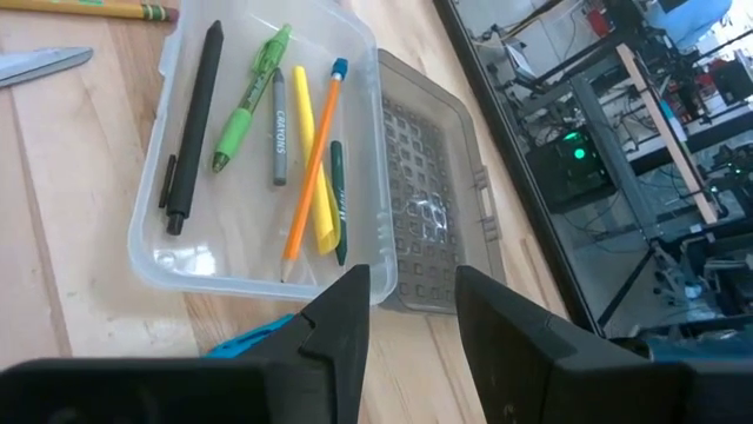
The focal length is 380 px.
left or right the green pen located at 267,59: left
the green pen located at 267,59 depth value: 10.0 inches
the black pen located at 186,166 z distance from camera: 7.5 inches
the grey crayon located at 278,80 distance (gripper tips): 7.7 inches
